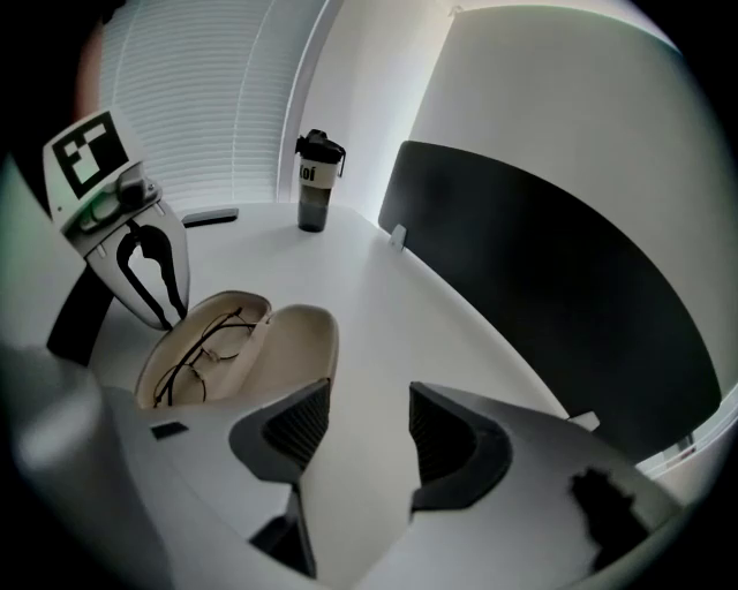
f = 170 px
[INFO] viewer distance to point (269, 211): 43.5 cm
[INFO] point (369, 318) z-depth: 24.1 cm
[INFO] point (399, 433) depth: 13.9 cm
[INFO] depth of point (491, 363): 22.7 cm
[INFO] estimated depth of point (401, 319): 25.4 cm
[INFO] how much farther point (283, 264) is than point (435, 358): 6.4 cm
